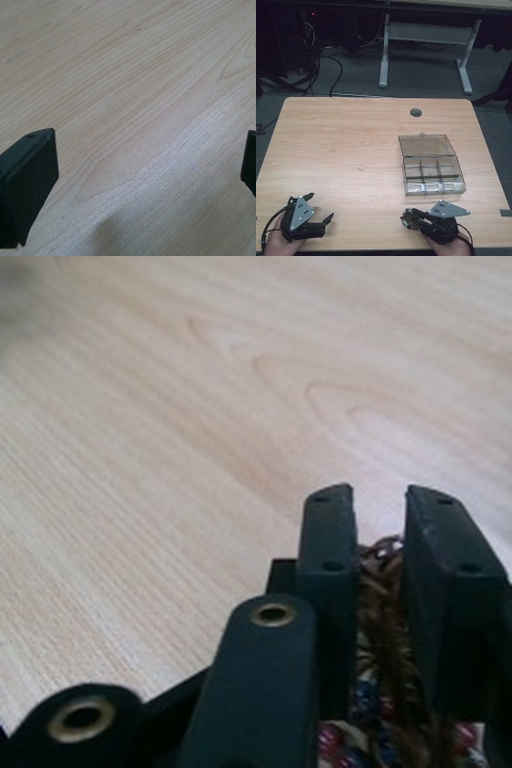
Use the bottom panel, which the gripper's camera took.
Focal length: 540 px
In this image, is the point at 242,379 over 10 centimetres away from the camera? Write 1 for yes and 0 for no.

1

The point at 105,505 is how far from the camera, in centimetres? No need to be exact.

19

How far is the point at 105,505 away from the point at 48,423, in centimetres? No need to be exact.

6

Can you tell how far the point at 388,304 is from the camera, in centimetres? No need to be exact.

22

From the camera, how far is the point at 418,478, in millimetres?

162

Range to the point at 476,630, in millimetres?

72

